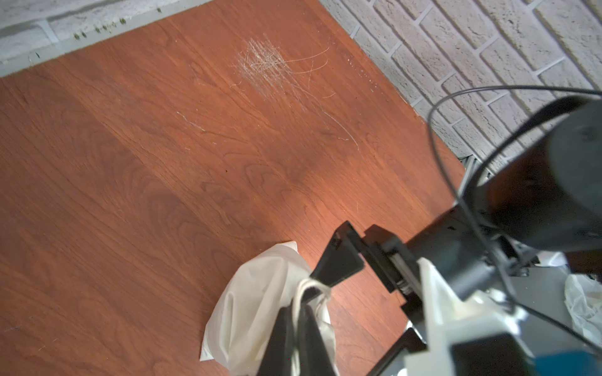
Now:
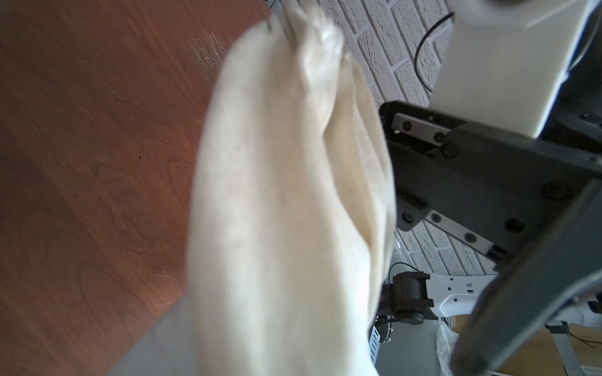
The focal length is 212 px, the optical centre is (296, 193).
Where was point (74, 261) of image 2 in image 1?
[208, 249]
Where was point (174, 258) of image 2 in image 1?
[265, 239]
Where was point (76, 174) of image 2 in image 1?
[194, 194]
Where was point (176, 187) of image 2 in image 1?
[254, 186]
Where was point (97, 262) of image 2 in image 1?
[220, 248]
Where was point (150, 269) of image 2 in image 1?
[252, 249]
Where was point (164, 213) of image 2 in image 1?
[251, 208]
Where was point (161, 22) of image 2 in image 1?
[212, 52]
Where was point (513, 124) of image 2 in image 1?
moved
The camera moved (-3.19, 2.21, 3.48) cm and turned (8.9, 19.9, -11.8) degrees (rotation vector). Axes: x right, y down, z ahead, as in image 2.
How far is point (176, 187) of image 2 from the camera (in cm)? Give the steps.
Match in image 1: (254, 186)
Lens distortion: small
Without the rotation = (254, 186) rotated by (-8.9, -19.9, 11.8) degrees = (167, 202)
Disparity in y = 202 - 187 = 15 px
Pixels from centre = 202 - 193 = 9 px
Depth = (focal length × move down - pixels from centre × move ahead) / disparity = (212 × 2.21 - 9 × 3.48) / 15 = (468.52 - 31.32) / 15 = 437.2 / 15 = 29.1 cm
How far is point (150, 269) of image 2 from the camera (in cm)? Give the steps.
Match in image 1: (252, 249)
Lens distortion: small
Without the rotation = (252, 249) rotated by (-8.9, -19.9, 11.8) degrees = (142, 277)
Disparity in x = 142 - 150 = -8 px, too small to triangulate
Estimated depth ≈ 24.1 cm
